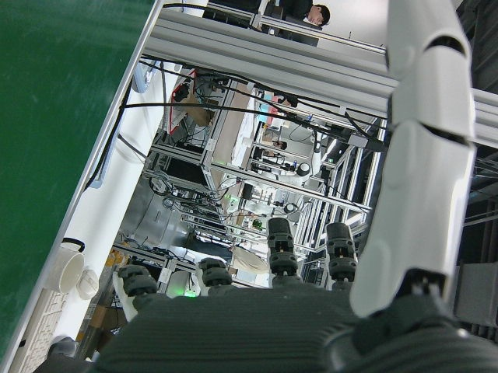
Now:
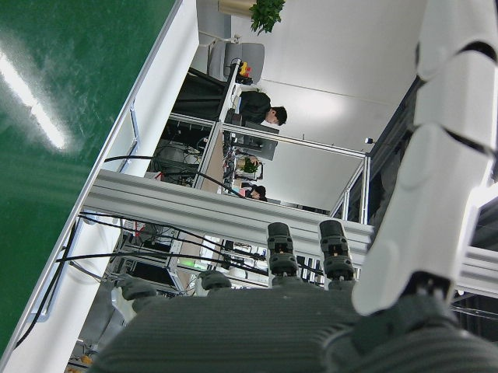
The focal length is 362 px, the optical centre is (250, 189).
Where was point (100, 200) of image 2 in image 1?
[161, 41]
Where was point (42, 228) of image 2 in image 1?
[119, 27]
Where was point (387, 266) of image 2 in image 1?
on the gripper
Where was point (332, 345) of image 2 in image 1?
on the gripper
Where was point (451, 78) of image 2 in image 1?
moved
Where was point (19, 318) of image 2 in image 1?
[99, 127]
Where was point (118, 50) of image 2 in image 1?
out of view
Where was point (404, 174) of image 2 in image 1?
on the gripper
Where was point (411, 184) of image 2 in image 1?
on the gripper
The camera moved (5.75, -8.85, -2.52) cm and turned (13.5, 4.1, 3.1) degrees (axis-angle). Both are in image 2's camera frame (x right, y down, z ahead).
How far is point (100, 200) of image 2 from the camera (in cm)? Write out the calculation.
Match in image 1: (161, 41)
Lens distortion: small
Without the rotation = (161, 41) rotated by (-13.5, -4.1, -3.1) degrees = (134, 137)
Disparity in y = 137 - 200 = -63 px
Pixels from centre = 137 - 189 = -52 px
Depth = (focal length * move down - pixels from centre * move ahead) / disparity = (362 * (-8.85) - (-52) * (-2.52)) / (-63) = (-3203.7 - 131.04) / (-63) = -3334.74 / (-63) = 52.9 cm
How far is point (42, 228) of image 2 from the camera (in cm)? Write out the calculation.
Match in image 1: (119, 27)
Lens distortion: small
Without the rotation = (119, 27) rotated by (-13.5, -4.1, -3.1) degrees = (93, 126)
Disparity in y = 126 - 228 = -102 px
Pixels from centre = 126 - 189 = -63 px
Depth = (focal length * move down - pixels from centre * move ahead) / disparity = (362 * (-8.85) - (-63) * (-2.52)) / (-102) = (-3203.7 - 158.76) / (-102) = -3362.46 / (-102) = 33.0 cm
